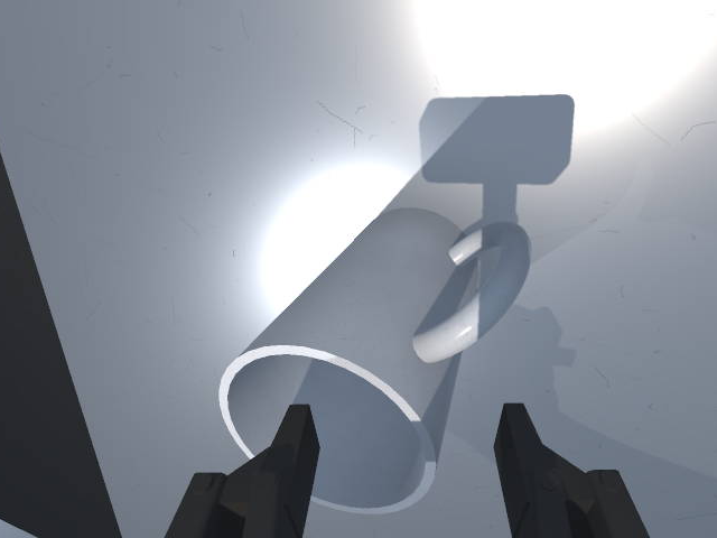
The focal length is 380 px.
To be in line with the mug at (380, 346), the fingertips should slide 0.3 inches to the left.
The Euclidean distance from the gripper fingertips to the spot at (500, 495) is 8.3 inches.
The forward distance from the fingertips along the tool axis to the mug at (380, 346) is 0.2 inches.
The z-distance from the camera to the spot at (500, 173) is 6.9 inches.
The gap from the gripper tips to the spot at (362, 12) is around 6.4 inches.
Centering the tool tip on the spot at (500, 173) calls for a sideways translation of 1.7 inches to the right.
